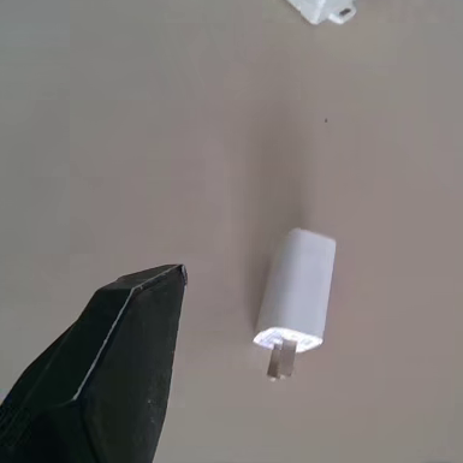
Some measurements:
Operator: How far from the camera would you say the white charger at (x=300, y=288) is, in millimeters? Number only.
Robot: 210
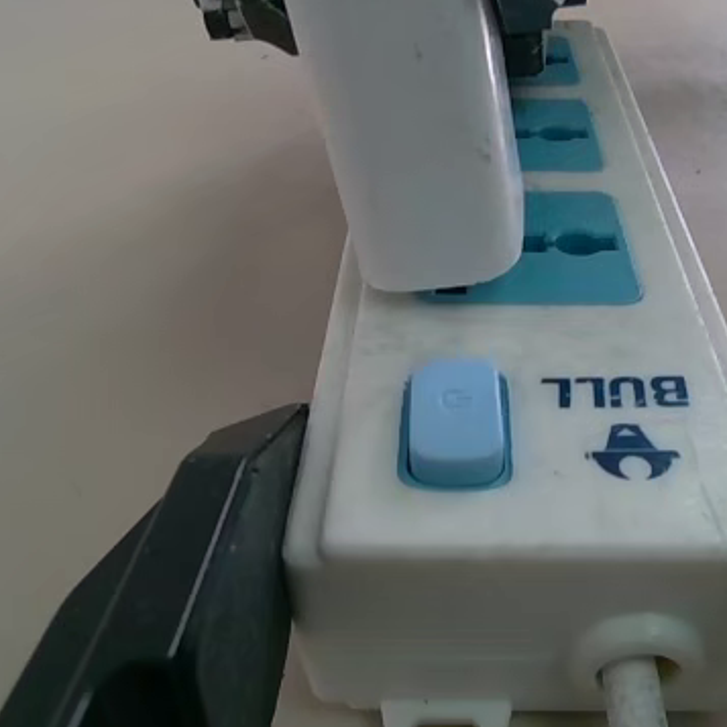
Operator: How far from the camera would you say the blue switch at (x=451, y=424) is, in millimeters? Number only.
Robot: 94
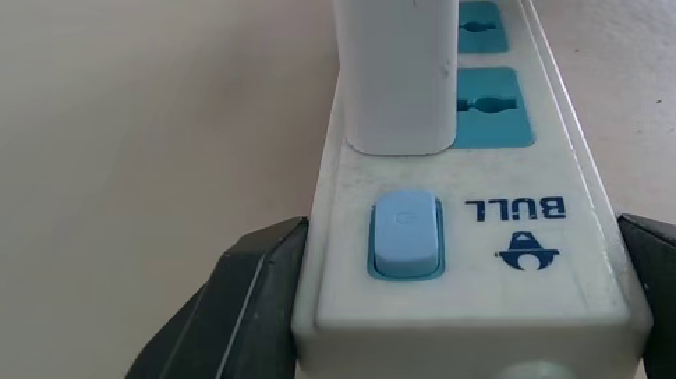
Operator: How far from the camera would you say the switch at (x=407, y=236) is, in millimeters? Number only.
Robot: 94
